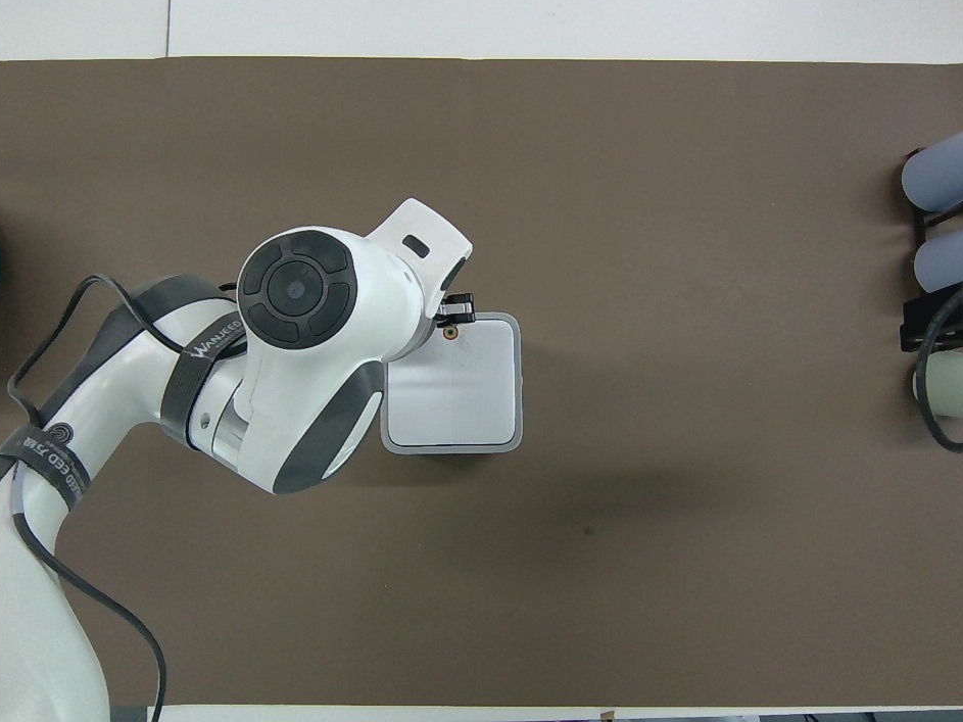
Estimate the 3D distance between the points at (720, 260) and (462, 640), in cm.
55.8
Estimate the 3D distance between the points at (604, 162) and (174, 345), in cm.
62.2
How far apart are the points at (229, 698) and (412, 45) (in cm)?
83.3
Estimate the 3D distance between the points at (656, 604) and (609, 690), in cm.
11.3
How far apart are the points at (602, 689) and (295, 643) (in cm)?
36.0
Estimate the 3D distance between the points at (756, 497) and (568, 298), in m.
0.329
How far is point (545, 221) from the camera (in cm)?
87.9
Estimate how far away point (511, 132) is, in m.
0.885
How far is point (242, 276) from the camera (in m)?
0.399
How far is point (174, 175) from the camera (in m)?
0.881
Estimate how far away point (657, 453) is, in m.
0.845
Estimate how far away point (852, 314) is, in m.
0.862
